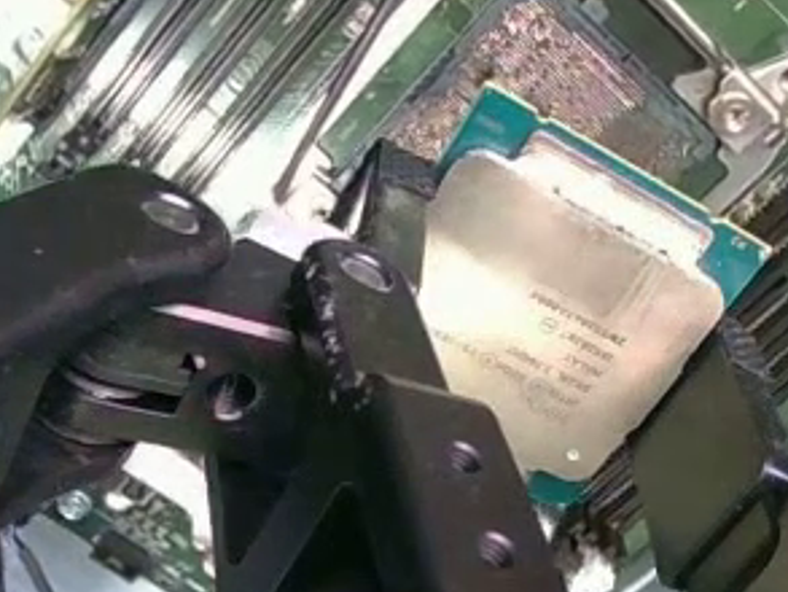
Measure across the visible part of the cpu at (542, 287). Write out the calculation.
Actual size ≈ 4.3 cm
Endpoints: (431, 202), (669, 386)
Size in pixels = sqrt((669 - 431)^2 + (386 - 202)^2) = 301 px
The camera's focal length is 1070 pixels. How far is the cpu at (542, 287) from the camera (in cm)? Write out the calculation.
Depth = focal length * actual size / size in pixels = 1070 * 4.3 / 301 = 15.3 cm
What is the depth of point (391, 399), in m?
0.09
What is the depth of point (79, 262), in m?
0.09
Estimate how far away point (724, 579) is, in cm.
12.5
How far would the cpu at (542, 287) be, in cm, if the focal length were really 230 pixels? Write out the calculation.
Depth = focal length * actual size / size in pixels = 230 * 4.3 / 301 = 3.3 cm
